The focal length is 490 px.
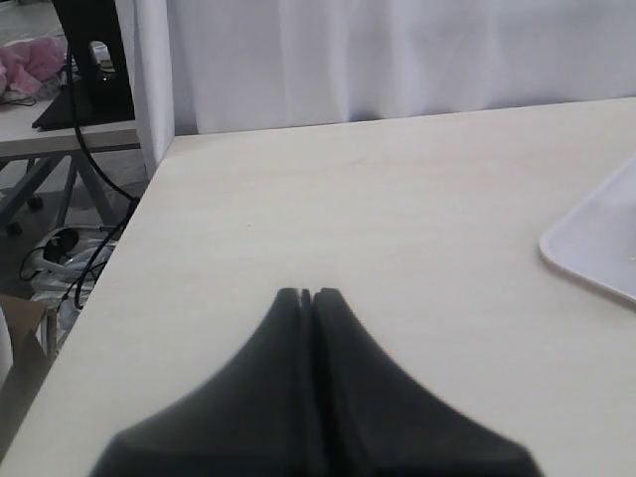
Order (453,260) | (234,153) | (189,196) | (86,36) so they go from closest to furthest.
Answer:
(453,260)
(189,196)
(234,153)
(86,36)

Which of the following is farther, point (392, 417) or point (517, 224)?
point (517, 224)

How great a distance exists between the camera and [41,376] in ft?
1.168

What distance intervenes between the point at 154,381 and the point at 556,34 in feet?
1.990

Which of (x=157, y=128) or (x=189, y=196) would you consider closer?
(x=189, y=196)

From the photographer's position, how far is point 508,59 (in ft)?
2.088

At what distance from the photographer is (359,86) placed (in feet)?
2.128

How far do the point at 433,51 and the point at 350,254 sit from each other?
1.105 ft

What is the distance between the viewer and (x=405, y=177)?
0.533 m

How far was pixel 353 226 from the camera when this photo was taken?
465 millimetres

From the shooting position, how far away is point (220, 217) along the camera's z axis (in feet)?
1.635

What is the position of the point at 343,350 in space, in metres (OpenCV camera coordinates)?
(0.005, 0.023, 0.084)

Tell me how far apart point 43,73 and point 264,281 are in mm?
740

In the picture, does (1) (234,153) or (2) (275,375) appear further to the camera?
(1) (234,153)

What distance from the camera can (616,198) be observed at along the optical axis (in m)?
0.464

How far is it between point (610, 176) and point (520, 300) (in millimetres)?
219

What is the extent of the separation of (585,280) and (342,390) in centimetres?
36.9

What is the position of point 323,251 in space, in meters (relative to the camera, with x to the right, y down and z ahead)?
(0.007, 0.032, 0.436)

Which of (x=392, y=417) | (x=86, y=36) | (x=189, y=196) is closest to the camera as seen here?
(x=392, y=417)

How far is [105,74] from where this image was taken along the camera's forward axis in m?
0.743

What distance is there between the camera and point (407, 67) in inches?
24.90

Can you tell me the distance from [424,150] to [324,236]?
20.1cm

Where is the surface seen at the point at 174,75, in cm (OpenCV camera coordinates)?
(-18.0, -17.9, 62.4)
